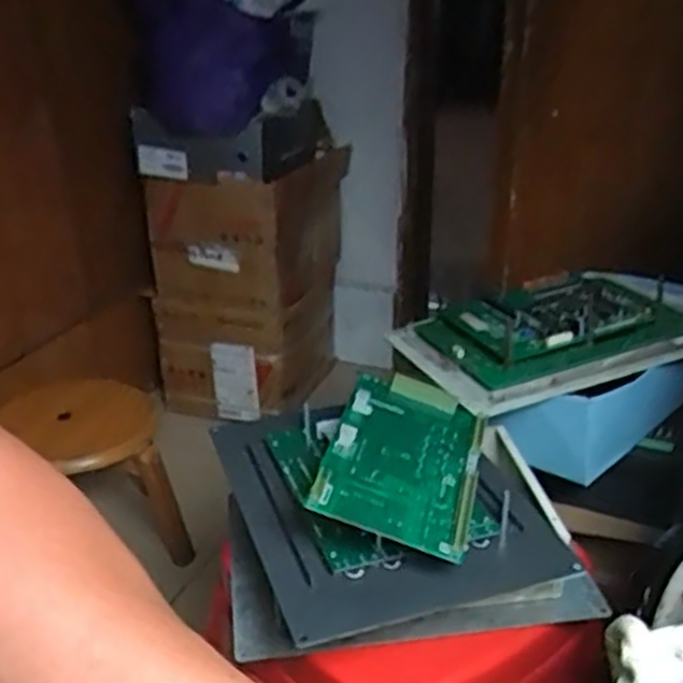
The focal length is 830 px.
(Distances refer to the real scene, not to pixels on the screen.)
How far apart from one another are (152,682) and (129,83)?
136.0 cm

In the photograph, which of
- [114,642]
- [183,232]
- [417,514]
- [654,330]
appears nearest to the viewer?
[114,642]

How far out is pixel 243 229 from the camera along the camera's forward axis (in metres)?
1.543

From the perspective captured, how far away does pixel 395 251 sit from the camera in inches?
71.80

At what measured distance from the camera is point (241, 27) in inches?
56.42

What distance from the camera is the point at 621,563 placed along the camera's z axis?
0.782 meters

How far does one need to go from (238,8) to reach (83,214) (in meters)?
0.454

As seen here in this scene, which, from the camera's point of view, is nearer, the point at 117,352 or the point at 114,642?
the point at 114,642

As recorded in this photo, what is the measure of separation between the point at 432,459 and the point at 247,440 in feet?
0.625

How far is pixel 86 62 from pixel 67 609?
134.3 centimetres

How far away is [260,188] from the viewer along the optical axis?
151.6 cm

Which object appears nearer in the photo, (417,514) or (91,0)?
(417,514)

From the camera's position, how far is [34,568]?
0.289 meters

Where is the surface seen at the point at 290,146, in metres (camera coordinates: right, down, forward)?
(-0.087, -0.331, 1.516)

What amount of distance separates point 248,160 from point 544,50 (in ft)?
1.996

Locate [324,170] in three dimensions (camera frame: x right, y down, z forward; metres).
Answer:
(-0.033, -0.333, 1.724)

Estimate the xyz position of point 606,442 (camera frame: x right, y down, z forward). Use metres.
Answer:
(0.250, 0.096, 0.771)

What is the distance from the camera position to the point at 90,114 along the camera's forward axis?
1506 mm

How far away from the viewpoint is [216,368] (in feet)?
5.582

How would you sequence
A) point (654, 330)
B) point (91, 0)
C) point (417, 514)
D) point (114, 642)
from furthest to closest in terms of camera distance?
point (91, 0), point (654, 330), point (417, 514), point (114, 642)

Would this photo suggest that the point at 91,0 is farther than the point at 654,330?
Yes

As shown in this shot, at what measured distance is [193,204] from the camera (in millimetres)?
1551

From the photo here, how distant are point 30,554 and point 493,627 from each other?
1.466ft
